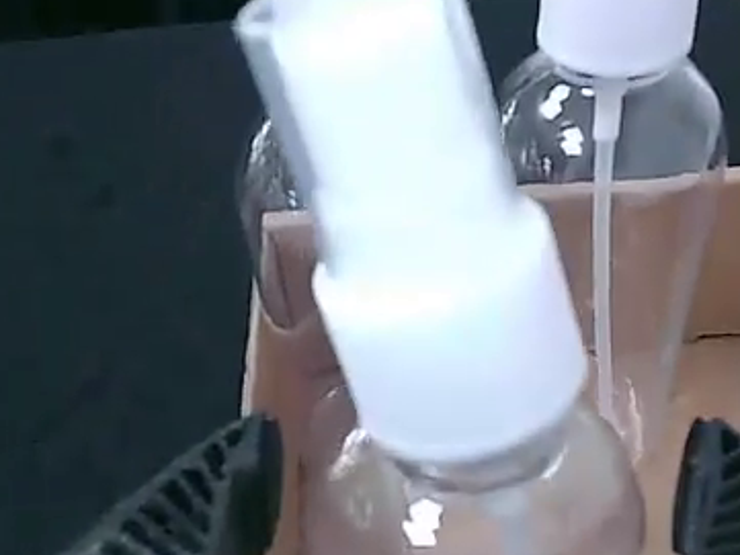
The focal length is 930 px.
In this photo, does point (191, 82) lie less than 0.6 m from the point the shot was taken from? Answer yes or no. Yes
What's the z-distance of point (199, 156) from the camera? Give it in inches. ~12.0 in
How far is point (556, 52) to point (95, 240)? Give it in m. ~0.185 m
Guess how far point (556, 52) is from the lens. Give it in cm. ~14.0 cm
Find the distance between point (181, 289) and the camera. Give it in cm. ~26.6 cm
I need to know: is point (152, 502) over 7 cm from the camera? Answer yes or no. Yes
